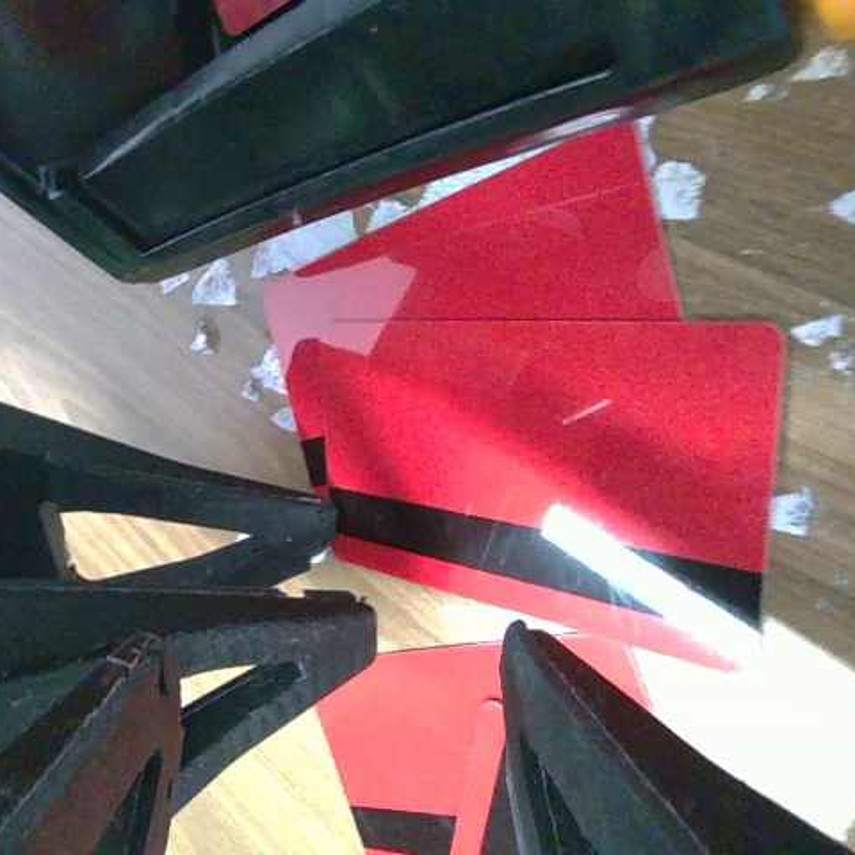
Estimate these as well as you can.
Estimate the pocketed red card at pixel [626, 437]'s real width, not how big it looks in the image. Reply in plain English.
The breadth of the pocketed red card at pixel [626, 437] is about 2.1 inches.

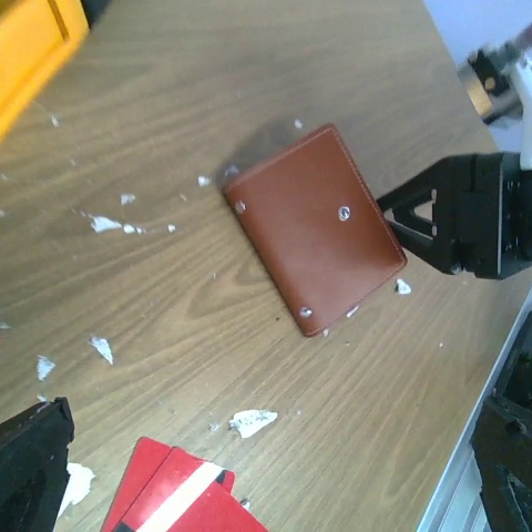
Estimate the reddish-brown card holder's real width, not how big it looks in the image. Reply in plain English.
The breadth of the reddish-brown card holder is about 3.2 inches.

